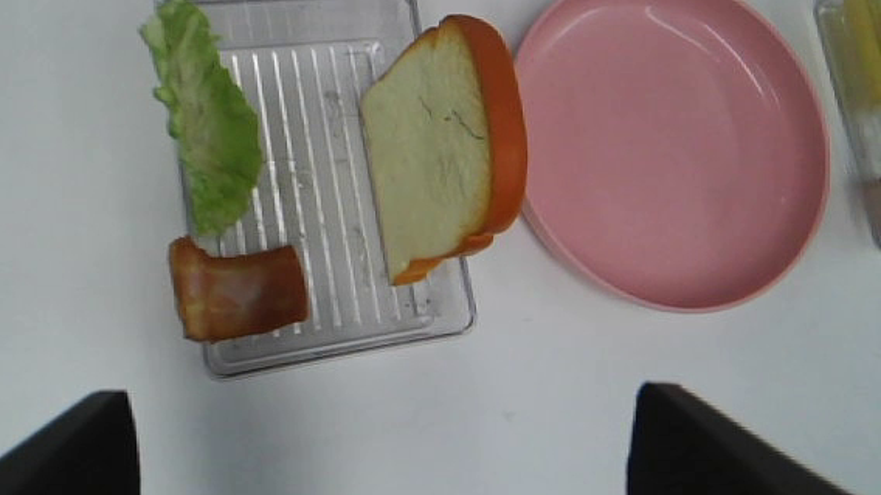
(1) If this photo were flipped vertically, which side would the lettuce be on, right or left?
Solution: Left
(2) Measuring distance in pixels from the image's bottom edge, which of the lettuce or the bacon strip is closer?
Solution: The bacon strip
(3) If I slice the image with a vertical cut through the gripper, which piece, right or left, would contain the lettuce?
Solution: Left
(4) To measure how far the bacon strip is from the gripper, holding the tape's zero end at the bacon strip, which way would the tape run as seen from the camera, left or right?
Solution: Right
